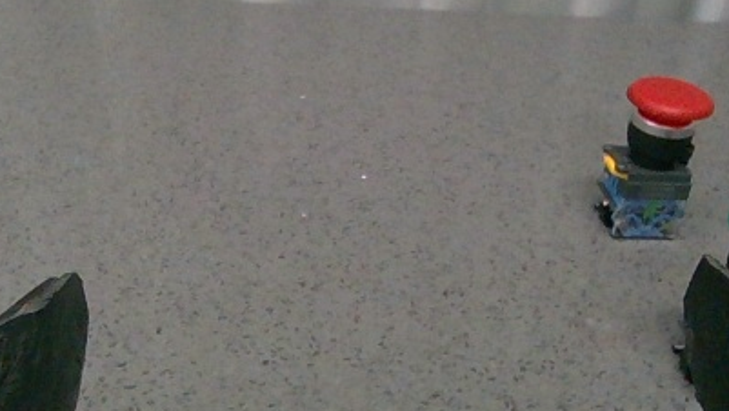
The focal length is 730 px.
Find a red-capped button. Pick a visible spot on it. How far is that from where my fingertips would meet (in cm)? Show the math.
Where the fingertips would meet: at (370, 291), depth ≈ 10.2 cm
Red-capped button: at (668, 100), depth ≈ 33.5 cm
Ahead = object depth − fingertip depth = 33.5 − 10.2 = 23.3 cm
Right of the fingertips ≈ 15.9 cm
Down from the fingertips ≈ -3.9 cm
Total distance = √(ahead² + right² + down²) = √(23.3² + 15.9² + (-3.9)²) = 28.5 cm
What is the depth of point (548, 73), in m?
0.550
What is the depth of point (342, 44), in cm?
59.4
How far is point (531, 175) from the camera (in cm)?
41.9
